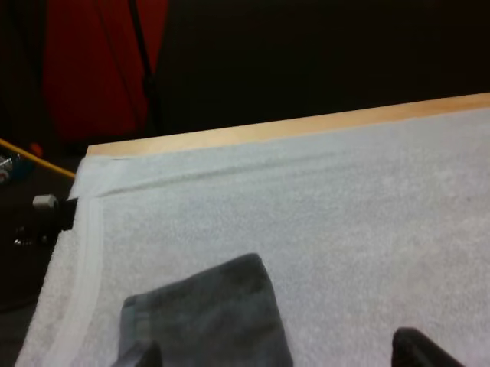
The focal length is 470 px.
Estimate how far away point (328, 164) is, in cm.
65.2
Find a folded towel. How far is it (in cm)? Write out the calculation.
Location: (207, 318)
Edges: (122, 310), (278, 310)
Span in the image = 278 − 122 = 156 px
True span ≈ 14.9 cm
Distance = focal length × true span / span in the image = 470 × 14.9 / 156 = 44.9 cm
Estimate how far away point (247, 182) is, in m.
0.634
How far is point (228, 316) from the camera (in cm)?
42.7
